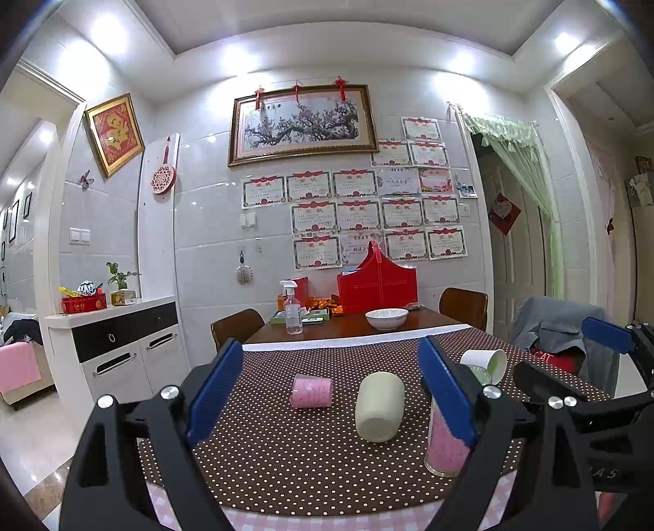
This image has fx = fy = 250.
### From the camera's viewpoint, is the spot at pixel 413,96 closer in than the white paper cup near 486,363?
no

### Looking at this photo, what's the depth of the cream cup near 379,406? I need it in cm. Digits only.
31.0

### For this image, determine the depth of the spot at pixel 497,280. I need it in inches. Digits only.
88.4

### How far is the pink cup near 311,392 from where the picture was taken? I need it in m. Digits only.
0.413

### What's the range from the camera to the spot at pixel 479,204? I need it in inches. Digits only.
58.8

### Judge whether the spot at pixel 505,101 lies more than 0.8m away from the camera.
yes

